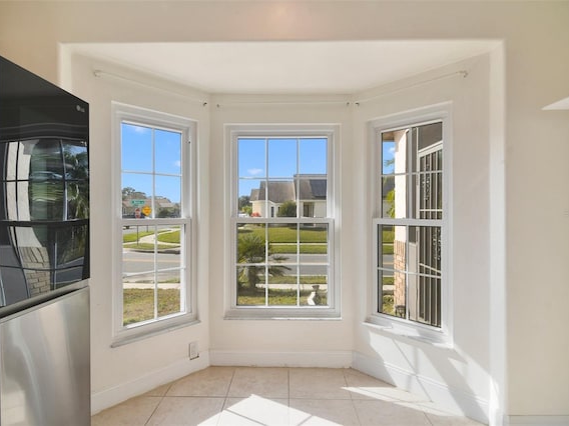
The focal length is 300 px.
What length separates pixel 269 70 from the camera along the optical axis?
2200mm

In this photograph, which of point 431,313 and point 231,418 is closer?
point 231,418

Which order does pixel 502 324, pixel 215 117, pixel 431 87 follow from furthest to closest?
pixel 215 117, pixel 431 87, pixel 502 324

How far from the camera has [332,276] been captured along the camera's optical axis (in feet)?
8.94

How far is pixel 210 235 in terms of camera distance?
2.65 meters

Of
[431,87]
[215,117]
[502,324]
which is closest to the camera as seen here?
[502,324]

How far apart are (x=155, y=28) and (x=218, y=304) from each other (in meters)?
2.13

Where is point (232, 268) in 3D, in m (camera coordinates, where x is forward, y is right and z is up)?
(2.72, -0.47, -0.50)

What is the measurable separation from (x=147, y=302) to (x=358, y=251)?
5.86ft

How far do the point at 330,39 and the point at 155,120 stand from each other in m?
1.45

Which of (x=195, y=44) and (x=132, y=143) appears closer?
(x=195, y=44)

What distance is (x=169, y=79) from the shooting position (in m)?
2.36

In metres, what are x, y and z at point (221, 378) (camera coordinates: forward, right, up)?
(2.44, -0.51, -1.35)

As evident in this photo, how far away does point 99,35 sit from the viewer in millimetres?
1847

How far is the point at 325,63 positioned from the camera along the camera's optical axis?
2.11m

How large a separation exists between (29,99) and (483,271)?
2609mm

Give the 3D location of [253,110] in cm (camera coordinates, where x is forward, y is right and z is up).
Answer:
(265, -27, 90)

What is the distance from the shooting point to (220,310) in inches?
105

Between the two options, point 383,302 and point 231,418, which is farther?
point 383,302

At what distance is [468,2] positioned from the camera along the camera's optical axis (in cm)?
186

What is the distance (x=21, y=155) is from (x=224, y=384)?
6.80ft

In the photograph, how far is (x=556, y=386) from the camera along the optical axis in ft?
6.05

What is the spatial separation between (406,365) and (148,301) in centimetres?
208
